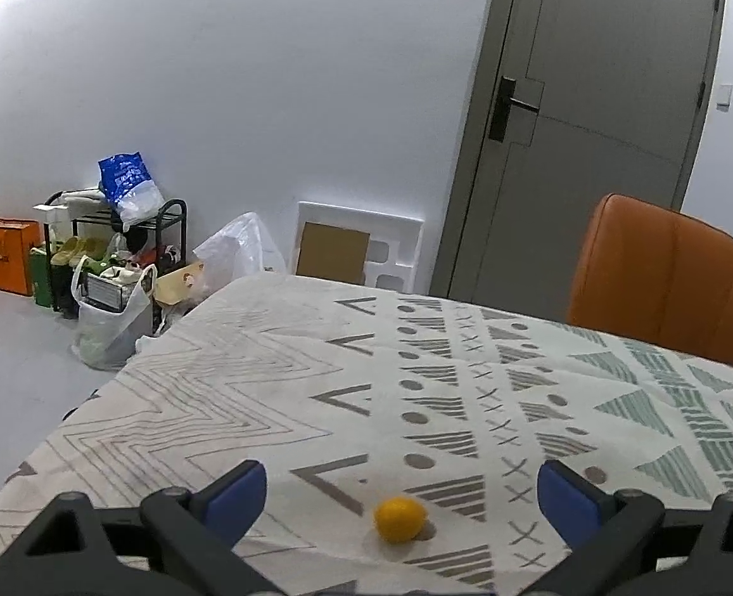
* **camera-to-spot at column 632, row 179 distance (metres):** 1.5
* **the spot at column 694, row 167 distance to camera (metres):** 1.4
* **nearer to lens (the spot at column 291, row 533 / the spot at column 576, row 470):** spot at column 291, row 533
* **estimated depth of the spot at column 479, row 224 (metres):** 1.7
